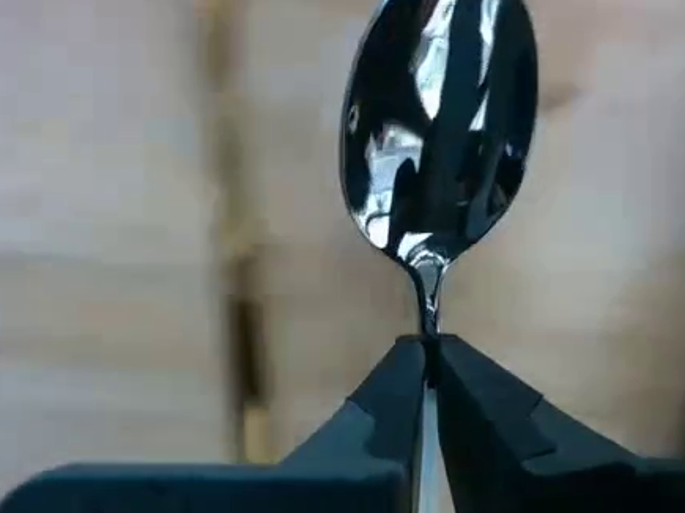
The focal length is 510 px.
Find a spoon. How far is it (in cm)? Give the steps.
Position in the image: (438, 137)
Edge pixels: (340, 163), (525, 163)
Apparent size = 525 - 340 = 185 px
Actual size ≈ 3.7 cm
Distance from the camera = focal length · actual size / apparent size = 510 · 3.7 / 185 = 10.2 cm
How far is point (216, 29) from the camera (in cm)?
9.5
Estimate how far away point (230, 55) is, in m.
0.096
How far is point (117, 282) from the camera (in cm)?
10.0
